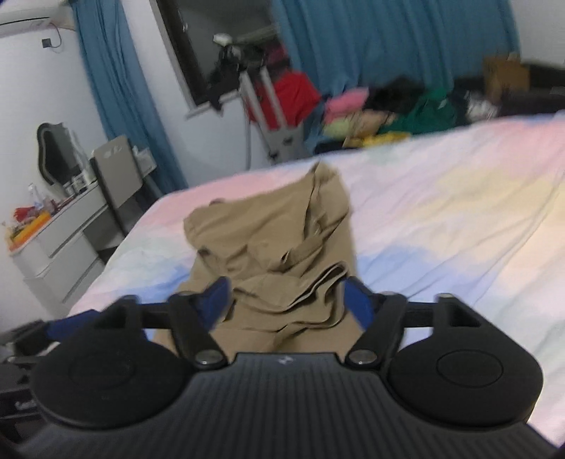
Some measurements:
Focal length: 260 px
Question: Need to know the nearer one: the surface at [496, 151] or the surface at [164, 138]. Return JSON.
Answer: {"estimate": "surface at [496, 151]"}

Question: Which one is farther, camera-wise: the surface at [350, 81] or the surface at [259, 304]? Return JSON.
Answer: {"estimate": "surface at [350, 81]"}

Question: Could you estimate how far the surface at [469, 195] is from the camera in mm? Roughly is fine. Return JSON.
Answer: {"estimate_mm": 345}

